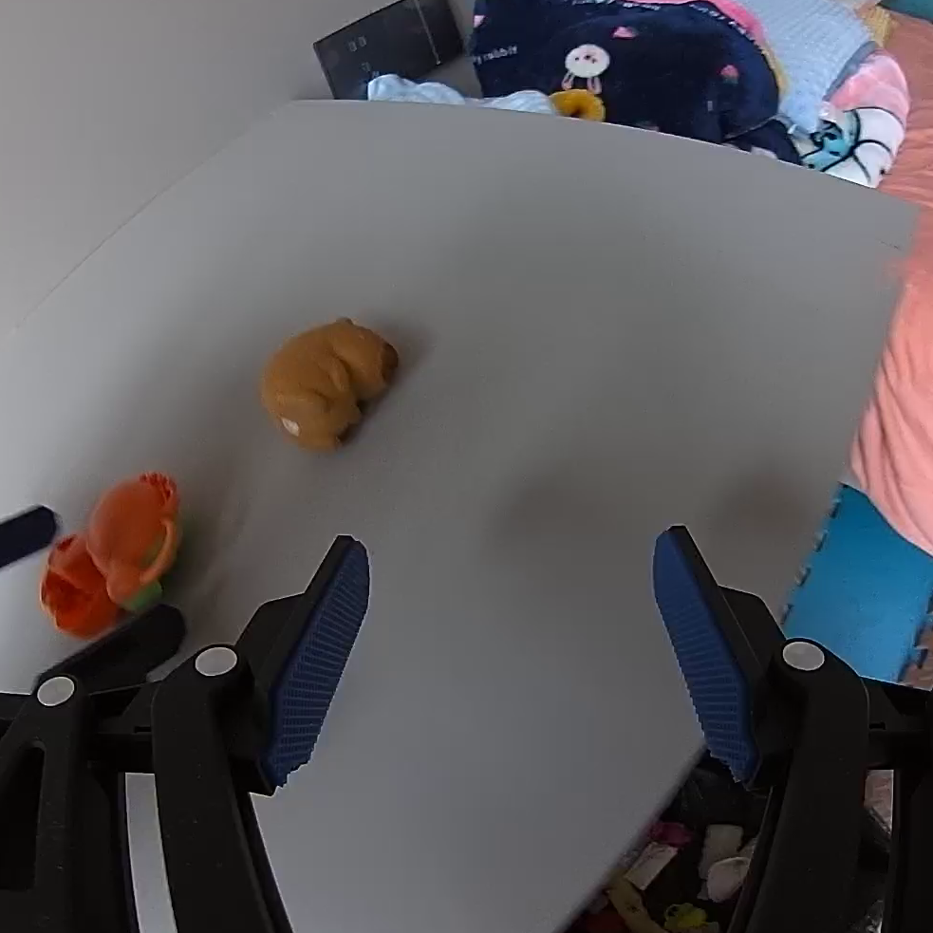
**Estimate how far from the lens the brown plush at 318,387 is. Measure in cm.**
17.2 centimeters.

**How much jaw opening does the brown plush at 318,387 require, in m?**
0.043 meters.

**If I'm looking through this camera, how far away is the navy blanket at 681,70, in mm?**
397 millimeters.

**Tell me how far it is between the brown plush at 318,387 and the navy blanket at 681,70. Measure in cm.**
39.3 centimeters.

